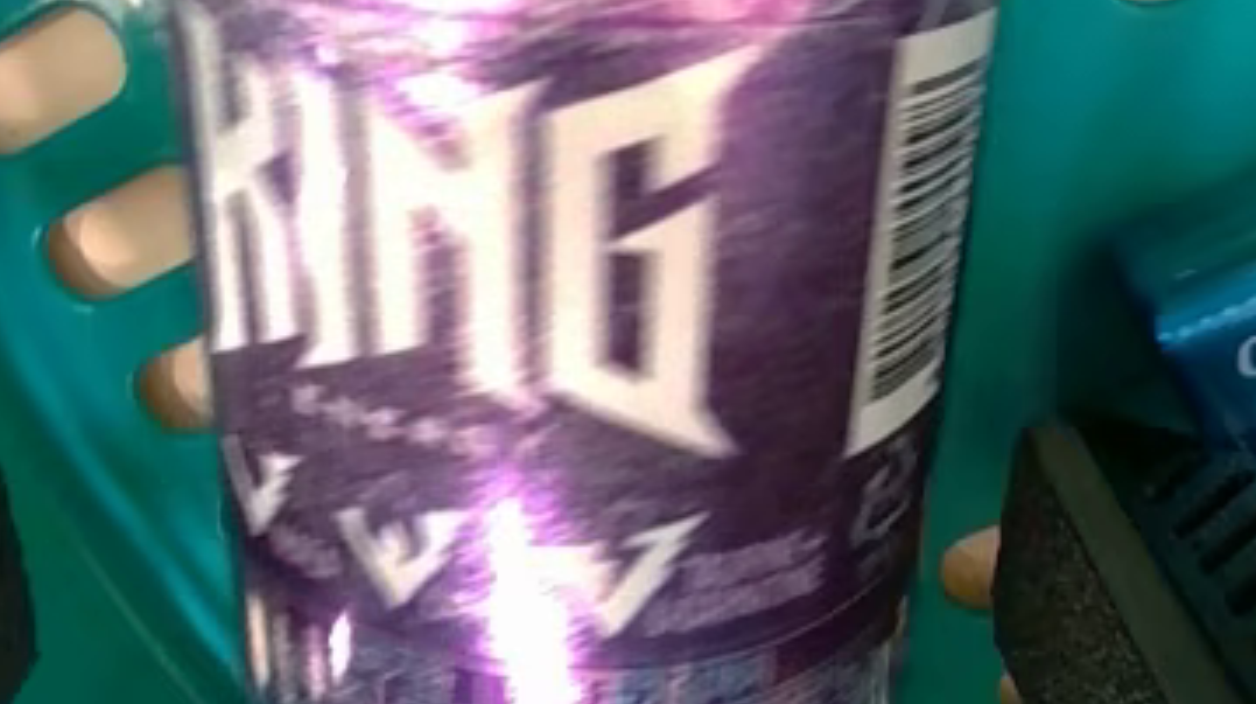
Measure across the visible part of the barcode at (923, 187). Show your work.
Physical size ≈ 2.7 cm
Endpoints: (888, 438), (946, 28)
Size in the image = √((946 - 888)² + (438 - 28)²) = 414 px
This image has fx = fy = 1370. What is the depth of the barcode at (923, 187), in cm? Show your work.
Depth = focal length · physical size / size in the image = 1370 · 2.7 / 414 = 8.9 cm
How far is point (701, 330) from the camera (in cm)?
8.0
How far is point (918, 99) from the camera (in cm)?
8.0
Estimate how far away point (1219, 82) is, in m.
0.120
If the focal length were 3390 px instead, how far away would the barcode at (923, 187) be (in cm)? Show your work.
Depth = focal length · physical size / size in the image = 3390 · 2.7 / 414 = 22.1 cm
